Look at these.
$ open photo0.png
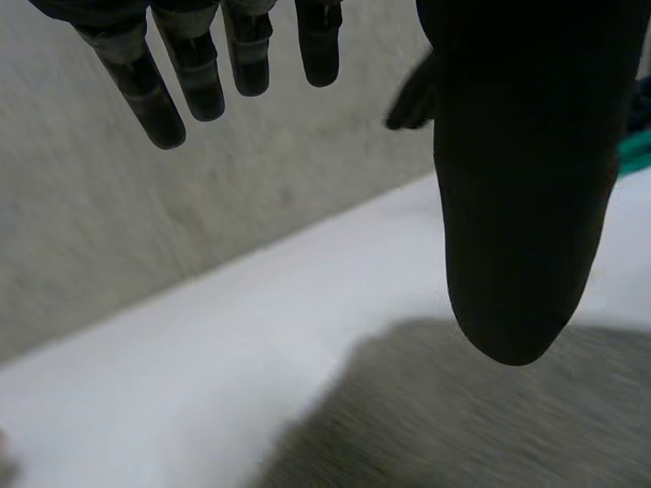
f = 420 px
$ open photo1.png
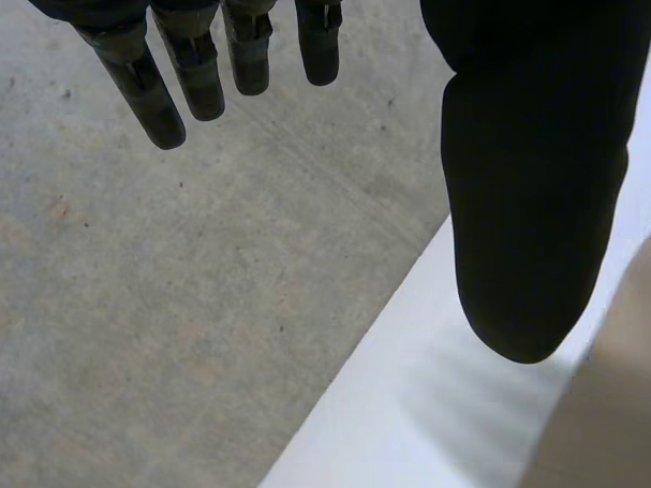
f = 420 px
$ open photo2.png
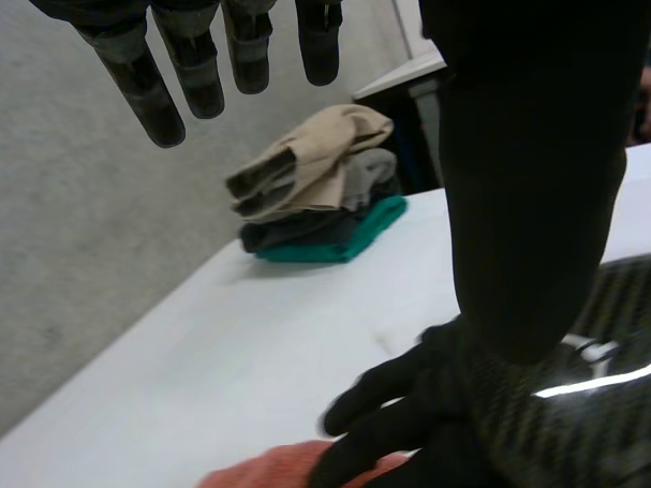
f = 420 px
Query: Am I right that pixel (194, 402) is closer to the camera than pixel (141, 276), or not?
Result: yes
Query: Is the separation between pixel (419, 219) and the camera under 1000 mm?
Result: yes
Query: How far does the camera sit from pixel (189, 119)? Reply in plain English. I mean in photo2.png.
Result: Approximately 934 mm.
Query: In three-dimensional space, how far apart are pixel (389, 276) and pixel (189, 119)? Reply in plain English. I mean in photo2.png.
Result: Estimated: 638 mm.
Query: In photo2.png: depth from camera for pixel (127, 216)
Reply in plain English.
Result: Around 769 mm.
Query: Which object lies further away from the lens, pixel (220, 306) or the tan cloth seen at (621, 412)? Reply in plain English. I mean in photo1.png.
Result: That's pixel (220, 306).
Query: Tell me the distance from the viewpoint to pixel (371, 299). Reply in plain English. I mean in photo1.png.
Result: Close to 592 mm.
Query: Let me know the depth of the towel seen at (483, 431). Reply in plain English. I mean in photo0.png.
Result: It's roughly 235 mm from the lens.
